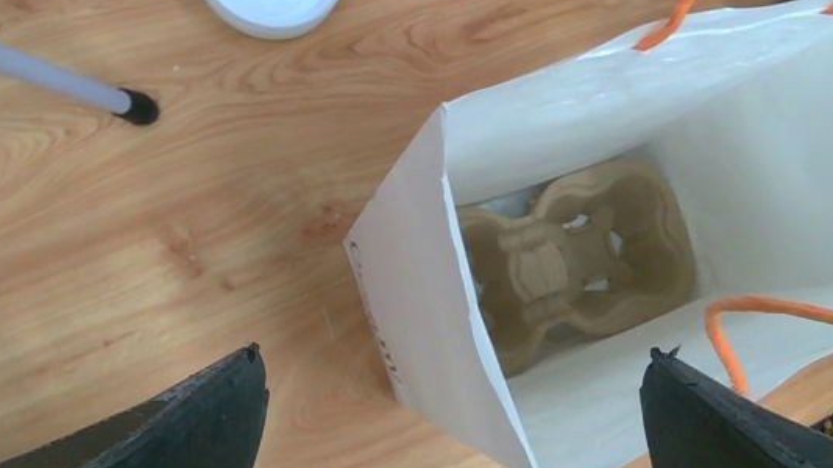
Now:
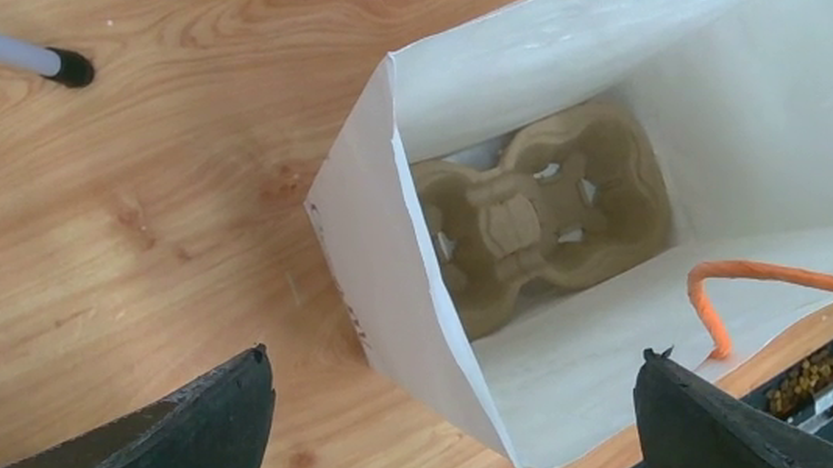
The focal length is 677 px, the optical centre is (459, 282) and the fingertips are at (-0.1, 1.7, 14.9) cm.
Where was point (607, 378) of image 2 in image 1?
[629, 413]
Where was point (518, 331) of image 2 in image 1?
[544, 372]
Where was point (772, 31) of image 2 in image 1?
[794, 98]
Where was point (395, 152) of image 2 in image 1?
[443, 190]
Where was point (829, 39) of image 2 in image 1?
out of view
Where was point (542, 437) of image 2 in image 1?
[565, 462]
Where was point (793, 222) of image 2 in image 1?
[812, 278]
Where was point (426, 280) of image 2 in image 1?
[465, 306]
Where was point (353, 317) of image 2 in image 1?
[385, 351]
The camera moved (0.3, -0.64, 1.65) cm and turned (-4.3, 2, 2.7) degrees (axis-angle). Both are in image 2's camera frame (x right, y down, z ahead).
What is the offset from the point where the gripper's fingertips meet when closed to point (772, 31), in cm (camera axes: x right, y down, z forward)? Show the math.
Match in image 1: (794, 98)
Lens distortion: small
Without the rotation = (794, 98) rotated by (4.3, -2, -2.7) degrees = (763, 30)
Disparity in x = 763 − 772 = -9 px, too small to triangulate
Estimated depth ≈ 29.1 cm
Right of the camera ≈ 13.6 cm
Down from the camera ≈ -10.9 cm
From the fingertips = (right, down, depth) − fingertips = (13.6, -10.9, 29.1) − (-0.1, 1.7, 14.9) = (13.7, -12.6, 14.2) cm
Is that point where the fingertips would close? no
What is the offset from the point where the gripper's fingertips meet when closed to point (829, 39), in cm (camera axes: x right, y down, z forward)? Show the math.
Match in image 1: out of view, so can't triangulate
Estimated depth ≈ 26.7 cm
Right of the camera ≈ 14.7 cm
Down from the camera ≈ -9.7 cm
From the fingertips = (right, down, depth) − fingertips = (14.7, -9.7, 26.7) − (-0.1, 1.7, 14.9) = (14.8, -11.4, 11.8) cm
Is that point where the fingertips would close? no
